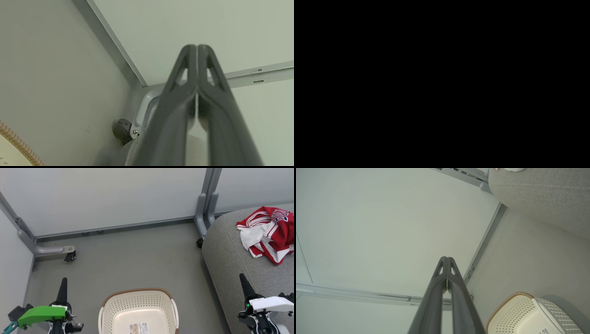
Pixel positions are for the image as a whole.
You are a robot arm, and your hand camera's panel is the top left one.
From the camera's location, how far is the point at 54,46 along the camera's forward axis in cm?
69.4

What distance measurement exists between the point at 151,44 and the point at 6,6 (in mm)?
393

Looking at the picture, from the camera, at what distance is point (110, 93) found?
0.888 metres

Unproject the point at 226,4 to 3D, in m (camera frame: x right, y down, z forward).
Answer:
(0.213, -0.207, 0.655)

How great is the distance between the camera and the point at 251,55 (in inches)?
30.36

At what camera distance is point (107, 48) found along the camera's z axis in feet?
2.908

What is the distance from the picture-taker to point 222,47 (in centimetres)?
76.8

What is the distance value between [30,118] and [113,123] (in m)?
0.307

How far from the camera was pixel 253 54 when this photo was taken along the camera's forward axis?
766mm

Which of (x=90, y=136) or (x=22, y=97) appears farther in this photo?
(x=90, y=136)

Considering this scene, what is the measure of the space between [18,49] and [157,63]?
1.360 feet

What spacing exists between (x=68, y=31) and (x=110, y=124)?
0.312m

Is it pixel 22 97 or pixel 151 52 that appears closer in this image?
pixel 22 97

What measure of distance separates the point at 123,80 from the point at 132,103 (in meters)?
0.100

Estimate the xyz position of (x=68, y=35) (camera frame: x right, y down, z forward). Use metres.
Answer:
(-0.214, -0.131, 0.744)

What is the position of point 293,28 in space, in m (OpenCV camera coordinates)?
(0.412, -0.147, 0.666)

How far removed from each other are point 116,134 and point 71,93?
0.228 m

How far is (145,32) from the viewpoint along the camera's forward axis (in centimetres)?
78.5

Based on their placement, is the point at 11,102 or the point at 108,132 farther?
the point at 108,132

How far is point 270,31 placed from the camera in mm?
691

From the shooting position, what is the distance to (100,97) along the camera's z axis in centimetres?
83.6
